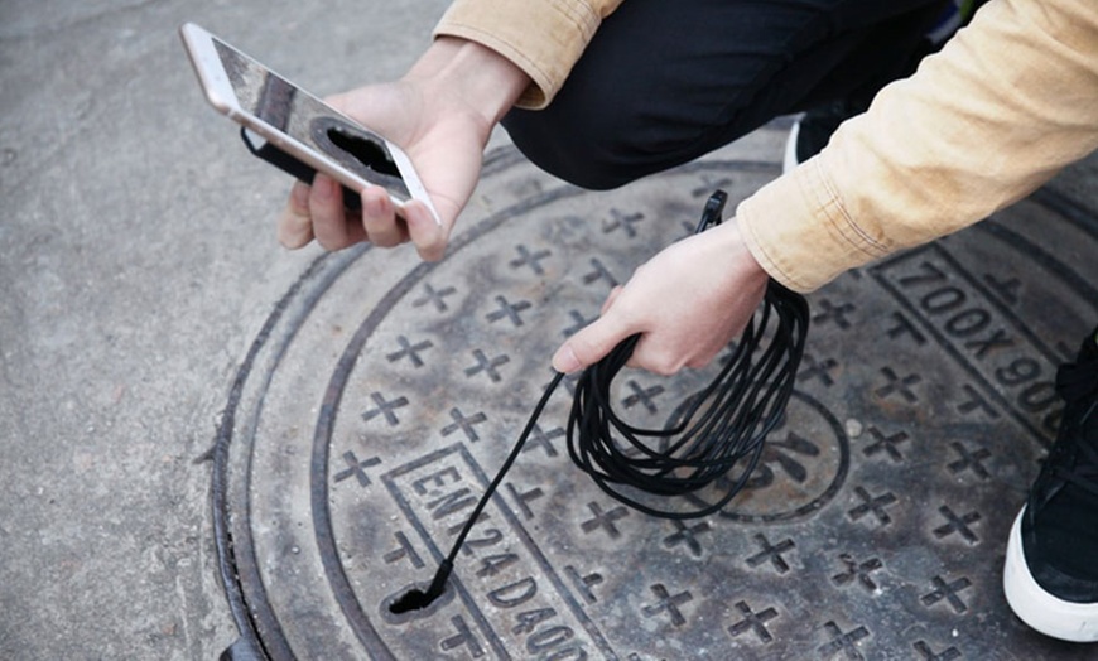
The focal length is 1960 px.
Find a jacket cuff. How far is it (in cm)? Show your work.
Pixel: (804, 230)
Endpoints: (750, 197), (862, 264)
Apparent size = √((862 − 750)² + (264 − 197)²) = 131 px
True size ≈ 10.5 cm
Distance from the camera = focal length × true size / apparent size = 1960 × 10.5 / 131 = 157.1 cm
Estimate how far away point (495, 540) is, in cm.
180.9
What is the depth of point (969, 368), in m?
1.96
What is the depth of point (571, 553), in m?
1.80
